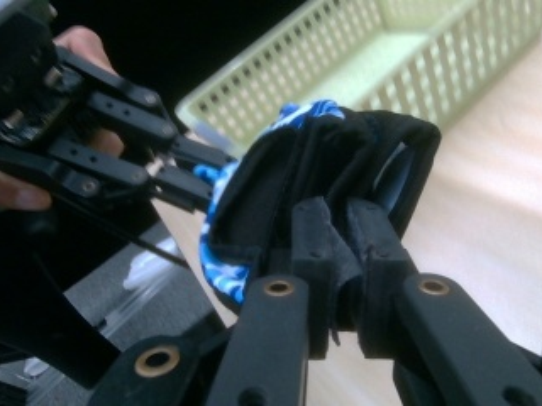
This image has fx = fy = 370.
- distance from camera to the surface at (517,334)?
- About 170 mm.
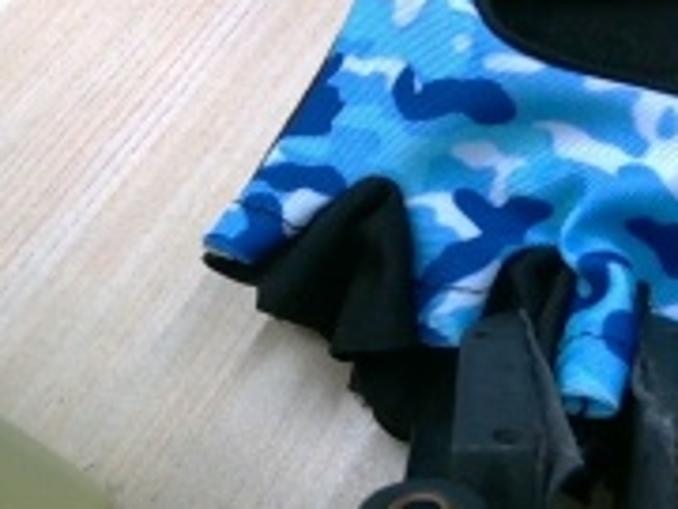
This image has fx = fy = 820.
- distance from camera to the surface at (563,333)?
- About 87 mm.
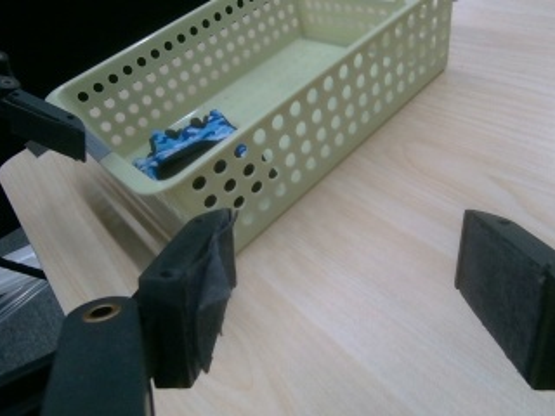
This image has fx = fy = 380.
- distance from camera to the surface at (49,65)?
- About 1118 mm.
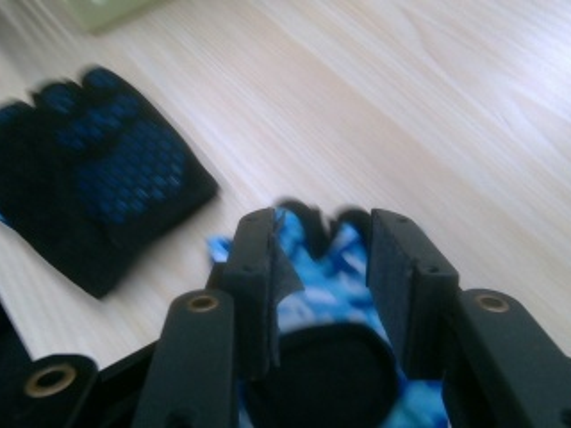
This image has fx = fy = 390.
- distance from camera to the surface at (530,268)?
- About 166 mm.
